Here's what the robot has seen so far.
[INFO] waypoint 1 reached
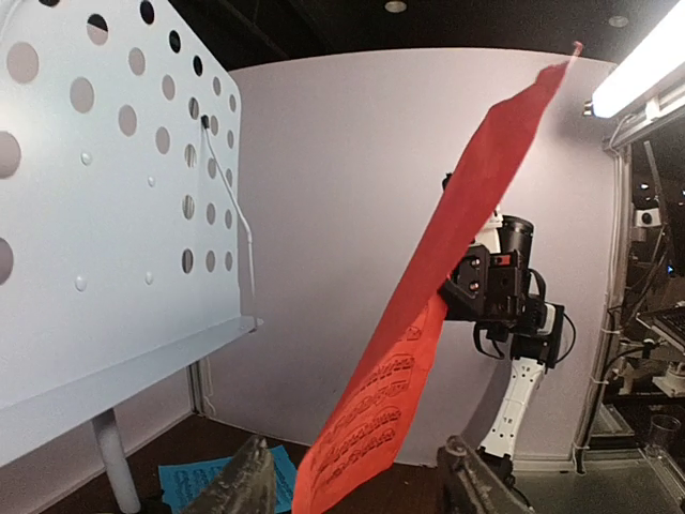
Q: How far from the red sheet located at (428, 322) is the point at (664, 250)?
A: 64.7 centimeters
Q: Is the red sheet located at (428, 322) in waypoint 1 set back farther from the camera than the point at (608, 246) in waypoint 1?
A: nope
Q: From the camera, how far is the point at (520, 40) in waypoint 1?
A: 231.9 centimeters
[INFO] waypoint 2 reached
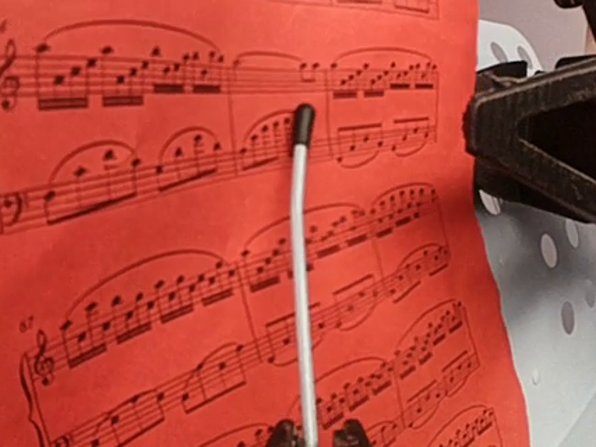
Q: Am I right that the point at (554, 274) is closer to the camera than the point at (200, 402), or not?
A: nope
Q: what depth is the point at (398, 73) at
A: 15.9 centimeters
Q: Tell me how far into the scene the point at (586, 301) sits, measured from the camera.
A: 26.8 centimeters
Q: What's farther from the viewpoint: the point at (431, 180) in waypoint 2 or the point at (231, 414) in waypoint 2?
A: the point at (431, 180) in waypoint 2
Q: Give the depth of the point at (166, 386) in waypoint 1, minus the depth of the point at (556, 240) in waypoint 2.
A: 56.5 centimeters
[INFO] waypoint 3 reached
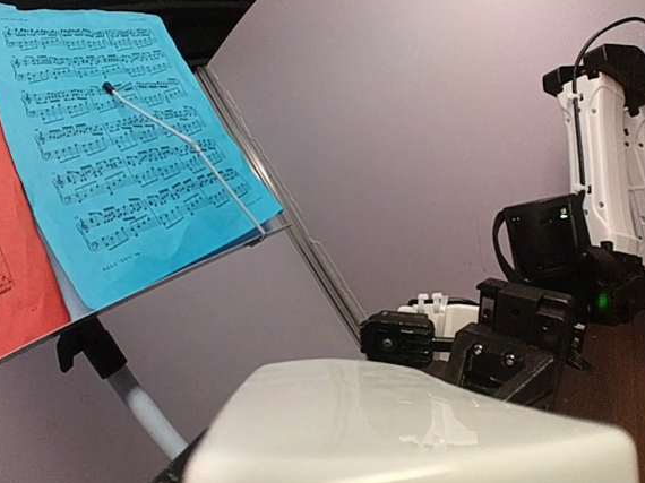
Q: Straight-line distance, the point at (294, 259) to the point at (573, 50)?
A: 79.3 centimeters
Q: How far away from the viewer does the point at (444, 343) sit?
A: 24.1 centimeters
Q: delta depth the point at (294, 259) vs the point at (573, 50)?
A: 51.7 centimeters
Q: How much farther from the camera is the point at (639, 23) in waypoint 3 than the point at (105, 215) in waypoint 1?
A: 21.9 centimeters
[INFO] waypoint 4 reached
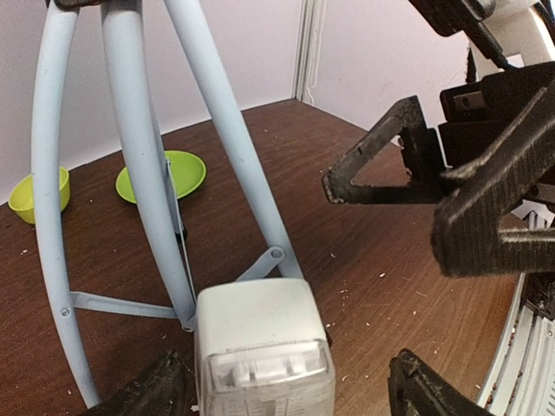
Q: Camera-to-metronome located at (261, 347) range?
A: 7.6 centimeters
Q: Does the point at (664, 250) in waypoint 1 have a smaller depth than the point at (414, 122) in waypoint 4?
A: nope
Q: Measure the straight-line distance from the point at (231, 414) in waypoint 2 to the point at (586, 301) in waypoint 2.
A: 25.2 centimeters
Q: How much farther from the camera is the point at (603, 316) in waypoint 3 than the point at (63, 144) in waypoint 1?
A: 12.2 centimeters
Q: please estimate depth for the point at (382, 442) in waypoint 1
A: 27.1 centimeters
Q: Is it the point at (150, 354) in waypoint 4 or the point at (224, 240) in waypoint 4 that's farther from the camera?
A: the point at (224, 240) in waypoint 4
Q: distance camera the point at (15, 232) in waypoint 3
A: 17.8 centimeters
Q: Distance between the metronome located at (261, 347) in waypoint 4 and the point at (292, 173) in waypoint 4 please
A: 44.1 centimeters
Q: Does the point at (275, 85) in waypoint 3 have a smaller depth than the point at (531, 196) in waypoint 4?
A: nope
